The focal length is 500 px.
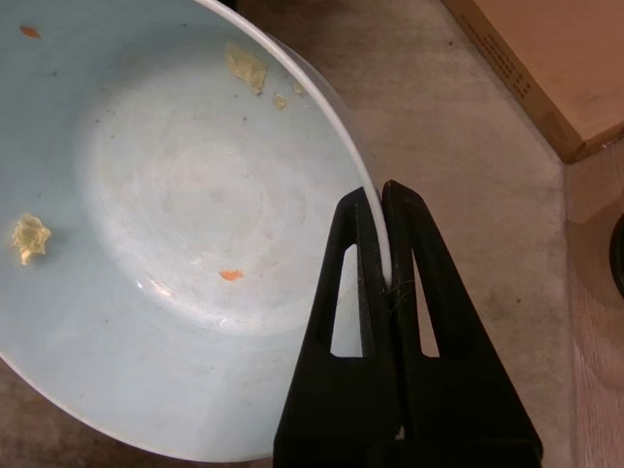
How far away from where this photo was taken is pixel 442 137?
0.766 metres

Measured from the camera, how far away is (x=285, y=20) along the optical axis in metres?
0.848

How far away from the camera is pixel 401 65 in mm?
810

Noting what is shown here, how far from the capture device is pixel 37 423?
2.281 feet

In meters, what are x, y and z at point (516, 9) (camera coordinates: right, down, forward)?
(0.319, -0.351, 0.743)

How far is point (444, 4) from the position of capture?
83.1 cm

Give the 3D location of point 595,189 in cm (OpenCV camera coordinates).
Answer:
(43.6, -6.7, 73.0)

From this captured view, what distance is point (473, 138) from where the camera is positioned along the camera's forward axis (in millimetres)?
762

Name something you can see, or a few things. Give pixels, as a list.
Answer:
- pale blue dish (139,195)

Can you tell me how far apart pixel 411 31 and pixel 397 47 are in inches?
1.63

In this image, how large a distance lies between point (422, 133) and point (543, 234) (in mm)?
239

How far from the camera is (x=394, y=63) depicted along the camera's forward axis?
2.664 feet

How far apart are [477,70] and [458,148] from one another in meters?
0.147

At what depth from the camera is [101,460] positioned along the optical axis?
26.43 inches

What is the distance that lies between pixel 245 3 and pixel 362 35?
0.214 m
